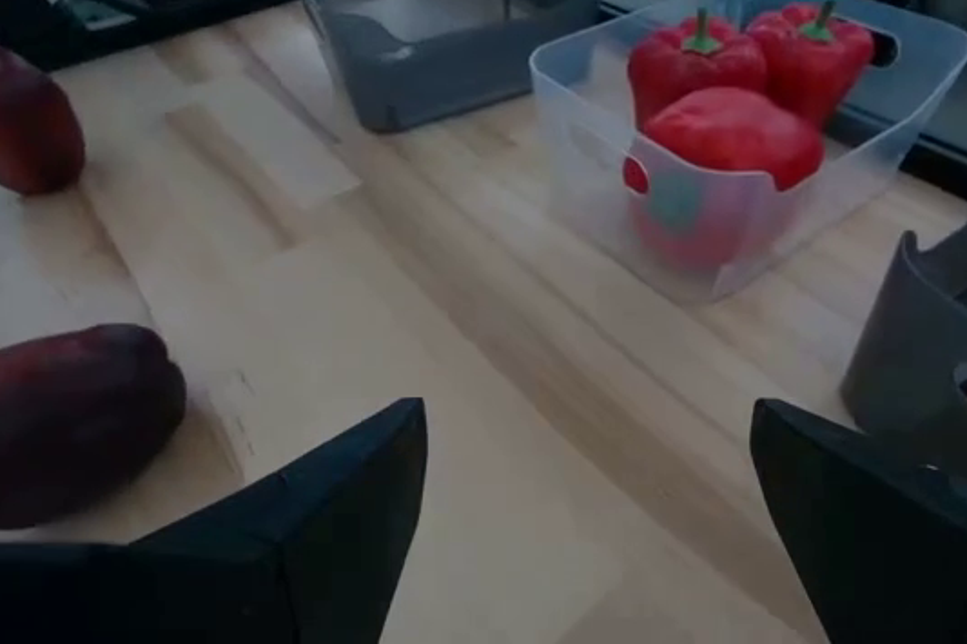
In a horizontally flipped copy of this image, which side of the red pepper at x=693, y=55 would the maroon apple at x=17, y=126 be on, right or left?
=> Right.
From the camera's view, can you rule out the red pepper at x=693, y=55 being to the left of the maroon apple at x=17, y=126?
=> Yes.
